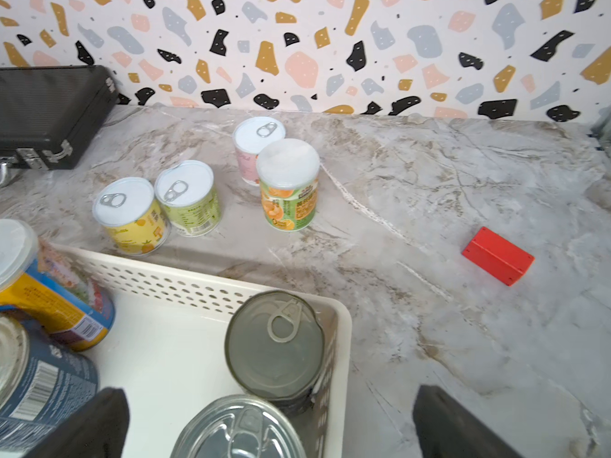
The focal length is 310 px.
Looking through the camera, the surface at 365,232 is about 16.2 inches away.
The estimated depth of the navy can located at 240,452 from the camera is 7.2 inches.
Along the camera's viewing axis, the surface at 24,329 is 8.7 inches out.
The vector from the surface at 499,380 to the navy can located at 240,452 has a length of 10.3 inches.
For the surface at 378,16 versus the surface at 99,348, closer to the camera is the surface at 99,348.
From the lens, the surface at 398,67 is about 20.4 inches away.
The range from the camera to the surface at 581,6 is 17.6 inches.
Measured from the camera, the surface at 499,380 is 12.5 inches away.
